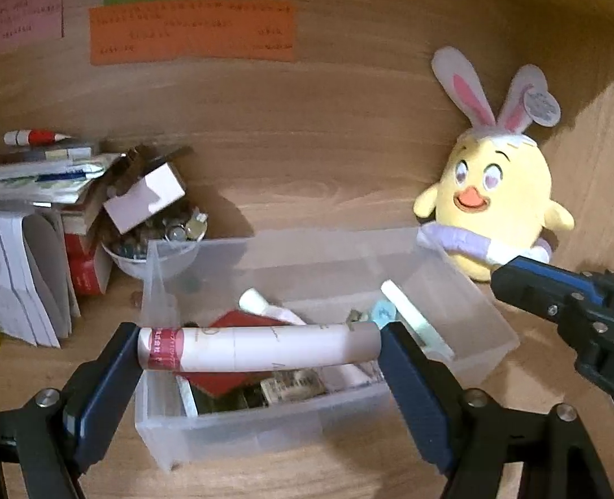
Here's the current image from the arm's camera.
**Question:** I'd like the distance from the camera to the spot at pixel (471, 64). Tell me briefly.
**Answer:** 14.5 inches, roughly.

**Question:** What distance separates the spot at pixel (418, 263) from the camera? Tell me briefly.
**Answer:** Around 13.5 inches.

**Question:** Taking depth into account, what's the distance between the spot at pixel (236, 352) and the spot at pixel (332, 338)? Answer in a sentence.
**Answer:** They're about 1.2 inches apart.

**Question:** Estimate the distance from the camera to the spot at pixel (14, 12). Answer in a sentence.
**Answer:** It's roughly 7.4 inches from the lens.

**Question:** What's the depth to the spot at pixel (296, 31)? Answer in a sentence.
**Answer:** It's about 11.9 inches away.

**Question:** What distance is the spot at pixel (346, 167) from the camera at? Answer in a sentence.
**Answer:** I'd estimate 16.1 inches.

